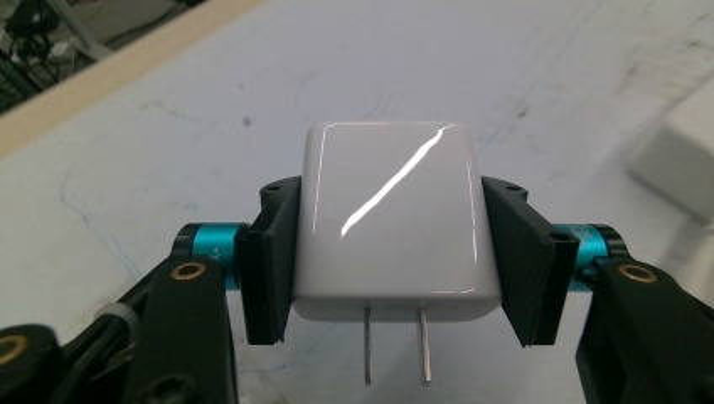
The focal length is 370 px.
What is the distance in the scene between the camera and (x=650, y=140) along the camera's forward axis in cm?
15.3

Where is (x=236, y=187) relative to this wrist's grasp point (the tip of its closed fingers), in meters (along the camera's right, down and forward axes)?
(-0.069, -0.015, 0.068)

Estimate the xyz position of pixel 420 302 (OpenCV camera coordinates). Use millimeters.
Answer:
(14, 23, 83)

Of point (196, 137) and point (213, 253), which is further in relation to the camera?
point (196, 137)

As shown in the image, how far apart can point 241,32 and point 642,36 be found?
0.26m

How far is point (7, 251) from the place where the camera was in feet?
0.56

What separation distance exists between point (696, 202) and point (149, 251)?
9.25 inches

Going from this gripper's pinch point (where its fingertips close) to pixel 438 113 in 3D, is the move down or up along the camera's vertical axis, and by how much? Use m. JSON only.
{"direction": "up", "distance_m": 0.056}

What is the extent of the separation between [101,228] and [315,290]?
0.14 meters

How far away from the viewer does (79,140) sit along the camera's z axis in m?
0.21

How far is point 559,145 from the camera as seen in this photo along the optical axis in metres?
0.18

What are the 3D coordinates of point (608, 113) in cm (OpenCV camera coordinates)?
(13.2, -4.6, 19.0)

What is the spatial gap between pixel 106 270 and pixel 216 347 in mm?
141

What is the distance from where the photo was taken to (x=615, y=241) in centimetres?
7.9

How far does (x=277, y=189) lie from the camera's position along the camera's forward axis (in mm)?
98

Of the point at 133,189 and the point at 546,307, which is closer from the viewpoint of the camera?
the point at 546,307

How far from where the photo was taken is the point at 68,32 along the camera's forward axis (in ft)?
4.75

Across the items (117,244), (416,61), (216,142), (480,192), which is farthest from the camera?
(416,61)

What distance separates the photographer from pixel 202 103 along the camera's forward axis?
8.60 inches

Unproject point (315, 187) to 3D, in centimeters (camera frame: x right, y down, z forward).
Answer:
(-1.1, -0.4, 9.6)

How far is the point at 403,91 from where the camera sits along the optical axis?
0.21 meters

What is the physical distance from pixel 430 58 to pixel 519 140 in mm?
80

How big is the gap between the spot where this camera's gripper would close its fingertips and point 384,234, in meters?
0.03

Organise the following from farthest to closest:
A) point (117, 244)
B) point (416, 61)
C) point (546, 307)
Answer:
1. point (416, 61)
2. point (117, 244)
3. point (546, 307)

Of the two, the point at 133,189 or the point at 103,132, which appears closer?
the point at 133,189

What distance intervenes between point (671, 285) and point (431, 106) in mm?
154

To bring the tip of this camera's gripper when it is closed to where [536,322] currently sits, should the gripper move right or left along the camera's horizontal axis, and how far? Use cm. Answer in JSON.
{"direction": "right", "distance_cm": 2.6}
